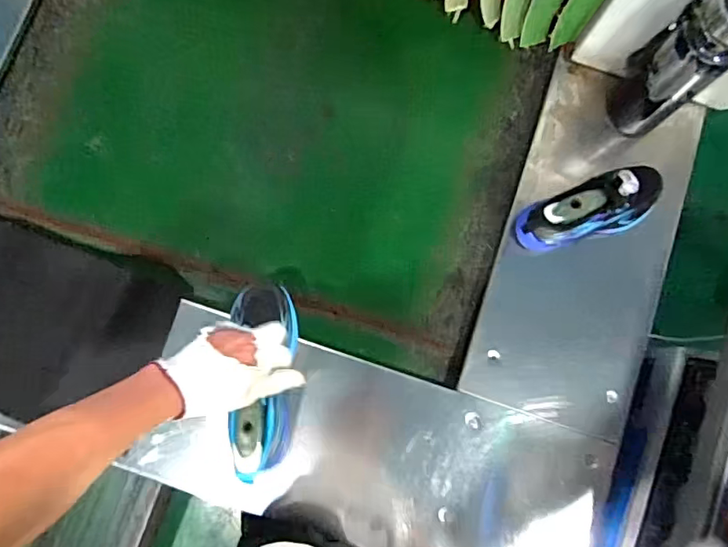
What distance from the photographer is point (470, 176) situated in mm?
794

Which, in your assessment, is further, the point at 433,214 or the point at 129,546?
the point at 129,546

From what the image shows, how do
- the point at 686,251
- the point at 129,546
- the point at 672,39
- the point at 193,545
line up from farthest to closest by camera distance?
the point at 686,251
the point at 193,545
the point at 129,546
the point at 672,39

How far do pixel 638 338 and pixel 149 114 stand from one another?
2.578 feet

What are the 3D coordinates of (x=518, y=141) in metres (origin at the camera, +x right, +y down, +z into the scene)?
(0.234, -0.198, 0.799)

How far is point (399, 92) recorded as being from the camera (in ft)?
2.734

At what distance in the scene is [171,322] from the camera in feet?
2.356

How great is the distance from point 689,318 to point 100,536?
172.6cm

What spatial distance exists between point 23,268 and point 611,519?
3.115 feet

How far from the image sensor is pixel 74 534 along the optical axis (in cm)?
113.7

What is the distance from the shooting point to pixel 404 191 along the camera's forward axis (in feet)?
2.618

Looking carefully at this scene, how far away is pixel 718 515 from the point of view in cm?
58.0

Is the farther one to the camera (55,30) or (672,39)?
(55,30)

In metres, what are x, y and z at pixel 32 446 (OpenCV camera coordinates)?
(-0.235, 0.123, 0.365)

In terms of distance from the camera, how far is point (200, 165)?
794 millimetres

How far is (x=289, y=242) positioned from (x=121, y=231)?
0.786ft

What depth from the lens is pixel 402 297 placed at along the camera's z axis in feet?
2.525

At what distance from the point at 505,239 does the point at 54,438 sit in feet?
1.985

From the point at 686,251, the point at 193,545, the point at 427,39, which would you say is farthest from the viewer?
the point at 686,251

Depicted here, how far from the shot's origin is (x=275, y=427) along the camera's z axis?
62.4cm

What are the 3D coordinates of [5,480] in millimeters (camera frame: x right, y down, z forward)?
(-238, 138, 341)

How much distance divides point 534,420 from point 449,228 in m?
0.299

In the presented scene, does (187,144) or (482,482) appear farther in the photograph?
(187,144)
